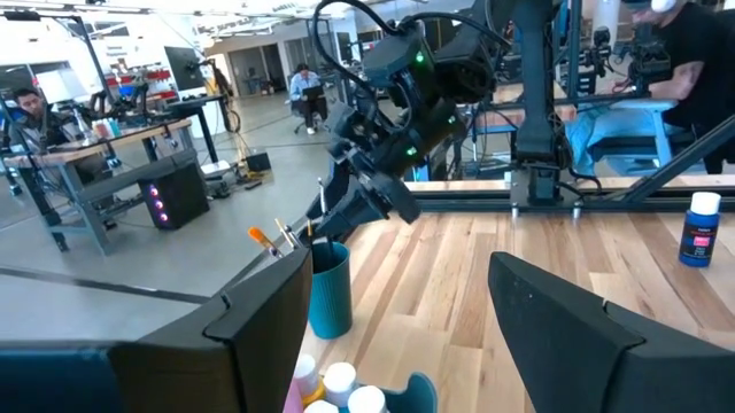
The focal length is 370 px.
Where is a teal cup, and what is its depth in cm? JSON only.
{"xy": [330, 305], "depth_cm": 46.0}
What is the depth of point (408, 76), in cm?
37.2
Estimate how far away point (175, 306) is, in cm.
214.2
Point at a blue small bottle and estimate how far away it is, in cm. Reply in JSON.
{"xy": [703, 213], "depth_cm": 47.6}
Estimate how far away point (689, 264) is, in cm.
50.5
